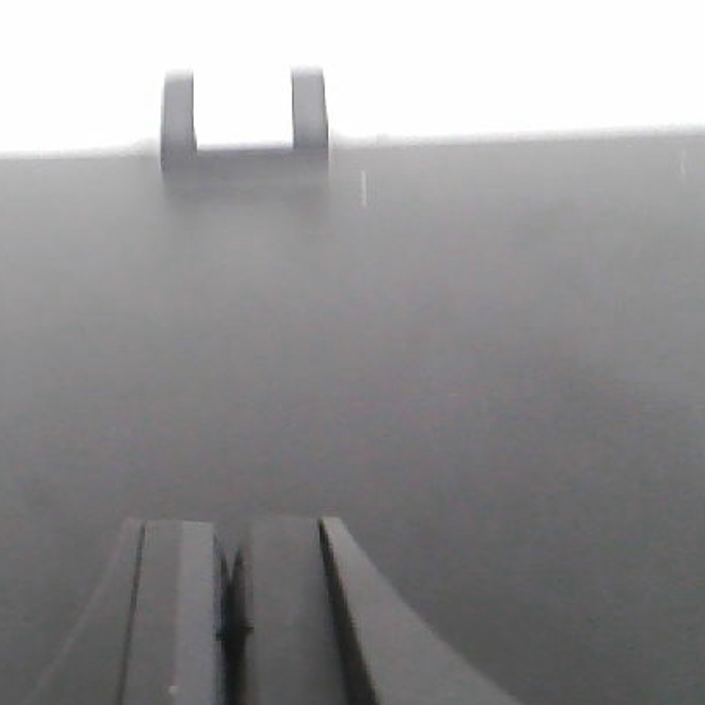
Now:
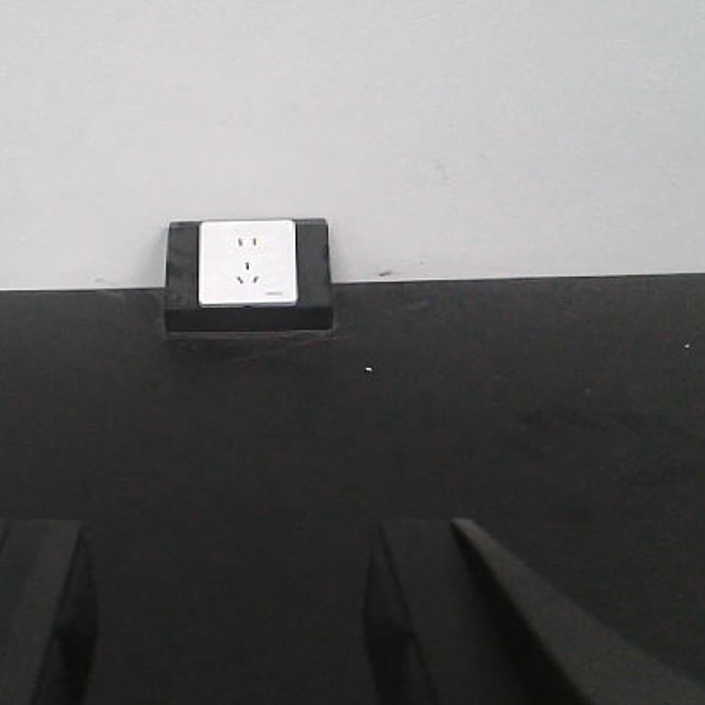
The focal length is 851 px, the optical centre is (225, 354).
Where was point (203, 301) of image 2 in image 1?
[198, 142]
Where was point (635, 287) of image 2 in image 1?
[631, 138]
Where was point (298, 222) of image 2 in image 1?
[295, 71]
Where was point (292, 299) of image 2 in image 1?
[289, 140]
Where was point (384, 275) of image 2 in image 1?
[381, 135]
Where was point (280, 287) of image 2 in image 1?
[277, 130]
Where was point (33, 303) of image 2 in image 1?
[31, 162]
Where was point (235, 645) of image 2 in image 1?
[229, 376]
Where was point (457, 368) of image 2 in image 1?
[453, 194]
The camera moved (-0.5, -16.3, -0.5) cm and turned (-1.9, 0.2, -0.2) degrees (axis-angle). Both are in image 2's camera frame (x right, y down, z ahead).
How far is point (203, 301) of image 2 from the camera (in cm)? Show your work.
Same point in image 1: (198, 142)
Lens distortion: small
With the camera's turn undone = (198, 142) rotated by (1.9, -0.2, 0.2) degrees = (196, 112)
Disparity in y = 112 - 301 = -189 px
Pixels from centre = 112 - 354 = -242 px
Depth = (focal length · move down - pixels from centre · move ahead) / disparity = (851 · (-16.3) - (-242) · (-0.5)) / (-189) = (-13871.3 - 121) / (-189) = -13992.3 / (-189) = 74.0 cm
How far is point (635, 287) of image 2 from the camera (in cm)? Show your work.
Same point in image 1: (631, 138)
Lens distortion: small
With the camera's turn undone = (631, 138) rotated by (1.9, -0.2, 0.2) degrees = (632, 110)
Disparity in y = 110 - 287 = -177 px
Pixels from centre = 110 - 354 = -244 px
Depth = (focal length · move down - pixels from centre · move ahead) / disparity = (851 · (-16.3) - (-244) · (-0.5)) / (-177) = (-13871.3 - 122) / (-177) = -13993.3 / (-177) = 79.1 cm
